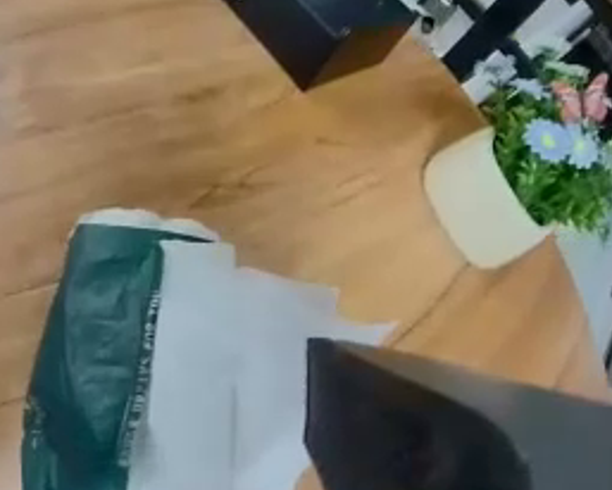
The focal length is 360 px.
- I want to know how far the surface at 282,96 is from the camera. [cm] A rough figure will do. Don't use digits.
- thirty-four centimetres
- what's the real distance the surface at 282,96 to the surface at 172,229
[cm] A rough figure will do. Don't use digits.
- twenty-three centimetres
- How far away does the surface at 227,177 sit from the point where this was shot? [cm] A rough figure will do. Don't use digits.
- twenty-nine centimetres
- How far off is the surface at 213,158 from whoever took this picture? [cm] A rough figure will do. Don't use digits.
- twenty-nine centimetres
